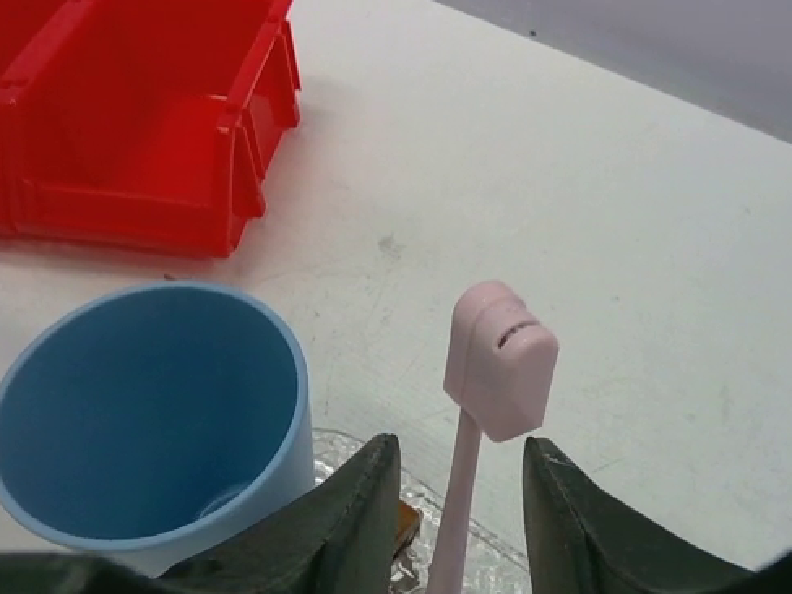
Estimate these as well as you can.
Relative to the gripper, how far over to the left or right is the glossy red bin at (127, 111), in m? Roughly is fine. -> left by 0.23
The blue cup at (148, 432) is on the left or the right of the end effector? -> left
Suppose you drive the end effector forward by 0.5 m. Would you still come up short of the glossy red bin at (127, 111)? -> No.
